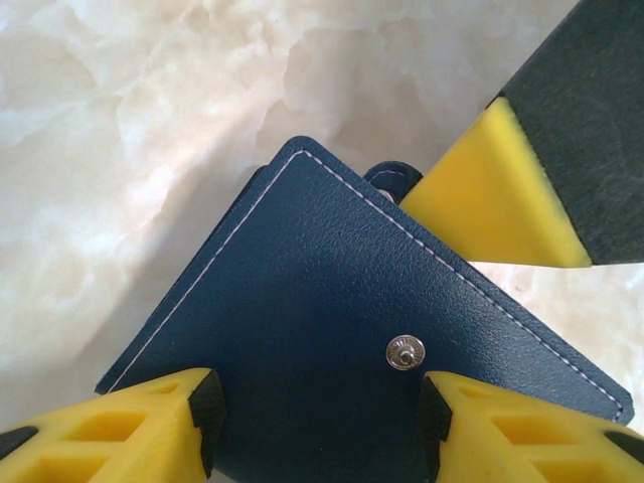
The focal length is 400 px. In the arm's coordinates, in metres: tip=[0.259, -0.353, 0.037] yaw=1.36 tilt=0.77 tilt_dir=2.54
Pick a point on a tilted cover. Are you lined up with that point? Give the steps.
Tilted cover: pixel (332, 332)
Where the gripper would land if it went straight down: (318, 389)
Gap right in the image ≈ 0.001 m
Gap up in the image ≈ 0.013 m
Image right, in the arm's axes = (cos(yaw), sin(yaw)) = (cos(1.36), sin(1.36)) = (0.209, 0.978)
Image up, in the arm's axes = (-sin(yaw), cos(yaw)) = (-0.978, 0.209)
Move = gap right · image right + gap up · image up = 0.001 · (0.209, 0.978) + 0.013 · (-0.978, 0.209) = (-0.013, 0.004) m
Goal = tip + move = (0.259, -0.353) + (-0.013, 0.004) = (0.246, -0.349) m
Length of the move = √((-0.013)² + 0.004²) = 0.014 m
Lined up (within 0.02 m)? 0.014 < 0.02, so yes
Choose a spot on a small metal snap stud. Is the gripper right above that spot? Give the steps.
Small metal snap stud: pixel (406, 352)
Where the gripper would land if it went straight down: (318, 389)
Gap right in the image ≈ 0.018 m
Gap up in the image ≈ 0.008 m
Image right, in the arm's axes = (cos(yaw), sin(yaw)) = (cos(1.36), sin(1.36)) = (0.209, 0.978)
Image up, in the arm's axes = (-sin(yaw), cos(yaw)) = (-0.978, 0.209)
Move = gap right · image right + gap up · image up = 0.018 · (0.209, 0.978) + 0.008 · (-0.978, 0.209) = (-0.004, 0.019) m
Goal = tip + move = (0.259, -0.353) + (-0.004, 0.019) = (0.255, -0.334) m
Length of the move = √((-0.004)² + 0.019²) = 0.019 m
Lined up (within 0.02 m)? 0.019 < 0.02, so yes
